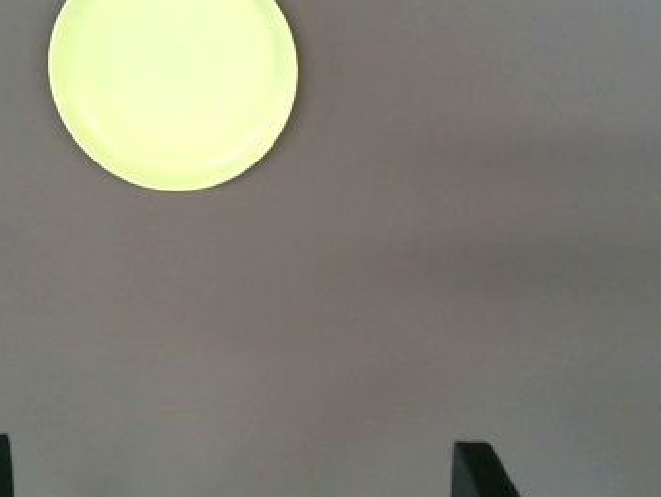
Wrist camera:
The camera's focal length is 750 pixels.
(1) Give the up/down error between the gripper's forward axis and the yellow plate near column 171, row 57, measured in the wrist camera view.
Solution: up: 110 mm
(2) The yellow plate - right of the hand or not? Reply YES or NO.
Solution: NO
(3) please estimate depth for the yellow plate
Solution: about 570 mm
